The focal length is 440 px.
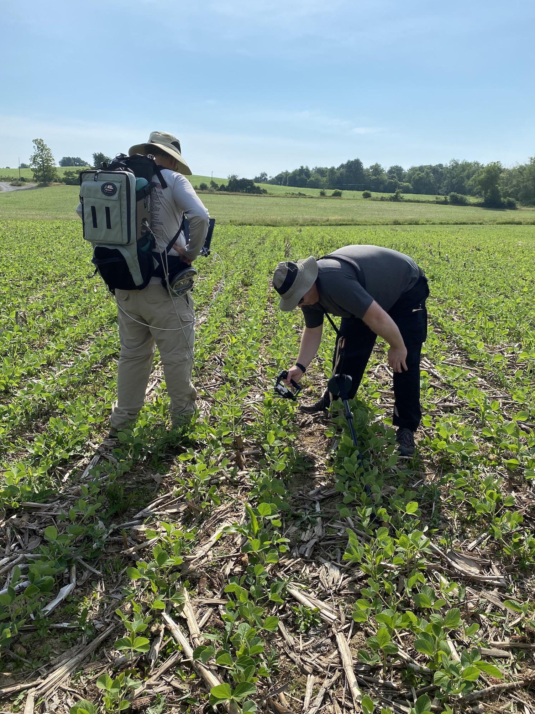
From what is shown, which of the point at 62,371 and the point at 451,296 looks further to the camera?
the point at 451,296

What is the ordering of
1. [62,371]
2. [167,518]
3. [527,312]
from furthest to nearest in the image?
[527,312], [62,371], [167,518]

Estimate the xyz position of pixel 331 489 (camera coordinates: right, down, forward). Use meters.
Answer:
(0.52, 1.08, 3.59)

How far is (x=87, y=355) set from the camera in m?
5.80

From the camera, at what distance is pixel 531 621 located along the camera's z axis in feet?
7.33

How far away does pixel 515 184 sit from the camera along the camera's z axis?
7925 centimetres

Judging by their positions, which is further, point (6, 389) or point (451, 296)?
point (451, 296)

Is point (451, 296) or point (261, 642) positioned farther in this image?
point (451, 296)

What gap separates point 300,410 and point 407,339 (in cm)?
136

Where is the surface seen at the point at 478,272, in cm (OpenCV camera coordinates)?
(614, -247, 1299)

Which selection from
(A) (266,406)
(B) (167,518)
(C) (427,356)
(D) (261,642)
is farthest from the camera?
(C) (427,356)

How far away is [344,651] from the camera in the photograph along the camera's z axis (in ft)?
7.42

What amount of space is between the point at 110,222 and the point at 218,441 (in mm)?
1968

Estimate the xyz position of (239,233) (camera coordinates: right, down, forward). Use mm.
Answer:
(-1468, -6498, 23484)

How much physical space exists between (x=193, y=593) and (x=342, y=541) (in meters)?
1.07

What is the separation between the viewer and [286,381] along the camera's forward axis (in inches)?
161

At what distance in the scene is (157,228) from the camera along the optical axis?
3.73 metres

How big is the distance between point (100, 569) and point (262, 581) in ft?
3.51

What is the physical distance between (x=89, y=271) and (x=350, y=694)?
39.2ft

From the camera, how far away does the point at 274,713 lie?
6.50ft

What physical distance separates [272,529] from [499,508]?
5.64ft

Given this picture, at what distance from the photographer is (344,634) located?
2.37 m

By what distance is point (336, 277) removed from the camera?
3.44m
